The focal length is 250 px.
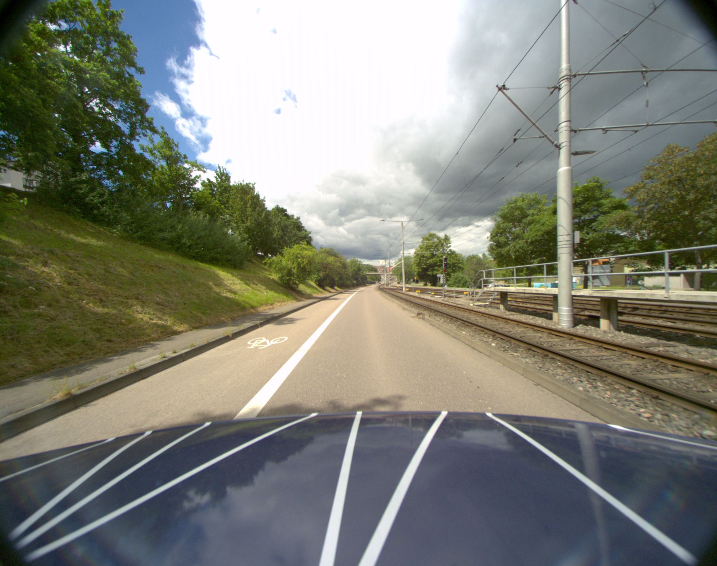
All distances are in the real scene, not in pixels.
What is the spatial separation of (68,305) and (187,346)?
2.91 m

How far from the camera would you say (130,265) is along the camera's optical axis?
978 cm

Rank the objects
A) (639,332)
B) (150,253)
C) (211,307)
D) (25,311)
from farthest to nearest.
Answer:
(150,253), (211,307), (639,332), (25,311)

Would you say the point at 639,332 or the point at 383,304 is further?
the point at 383,304

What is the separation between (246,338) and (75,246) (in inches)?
303

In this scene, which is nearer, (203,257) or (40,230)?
(40,230)

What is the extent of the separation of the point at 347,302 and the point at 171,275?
501 inches

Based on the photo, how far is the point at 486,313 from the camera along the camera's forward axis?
1184 centimetres

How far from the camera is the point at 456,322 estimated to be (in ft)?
31.3

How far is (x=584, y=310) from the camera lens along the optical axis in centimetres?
1061

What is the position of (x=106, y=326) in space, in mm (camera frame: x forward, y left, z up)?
(6310, 6340, -1010)

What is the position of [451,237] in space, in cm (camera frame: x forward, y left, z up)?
(6704, -2445, 1289)

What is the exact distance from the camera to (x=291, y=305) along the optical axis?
17875 millimetres

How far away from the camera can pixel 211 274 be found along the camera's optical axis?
14492 millimetres

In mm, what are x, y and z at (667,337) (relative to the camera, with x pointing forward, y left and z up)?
(6367, -7768, -1317)

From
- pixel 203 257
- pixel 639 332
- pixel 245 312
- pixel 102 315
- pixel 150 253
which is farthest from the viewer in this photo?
pixel 203 257

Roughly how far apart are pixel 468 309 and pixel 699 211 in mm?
15220

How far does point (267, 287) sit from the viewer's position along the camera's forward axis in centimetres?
1955

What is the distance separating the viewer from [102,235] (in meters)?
13.0

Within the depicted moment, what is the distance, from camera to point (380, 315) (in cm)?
1234

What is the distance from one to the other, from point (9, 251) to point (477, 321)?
1427 cm

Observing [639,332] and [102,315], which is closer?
[102,315]

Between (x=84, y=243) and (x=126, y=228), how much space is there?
165 inches
